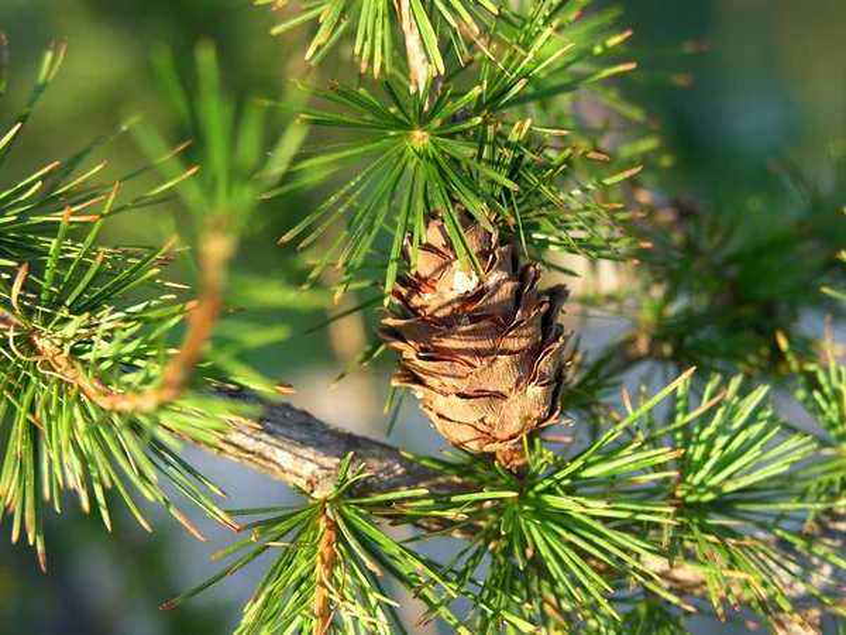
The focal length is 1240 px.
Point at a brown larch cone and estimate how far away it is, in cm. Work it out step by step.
Pixel: (480, 343)
Endpoints: (437, 219), (513, 464)
Span in the image = √((513 − 437)² + (464 − 219)²) = 257 px
True span ≈ 3.2 cm
Depth = focal length × true span ÷ span in the image = 1240 × 3.2 ÷ 257 = 15.4 cm
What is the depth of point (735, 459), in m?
0.172
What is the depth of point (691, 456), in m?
0.173
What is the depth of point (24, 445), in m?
0.147
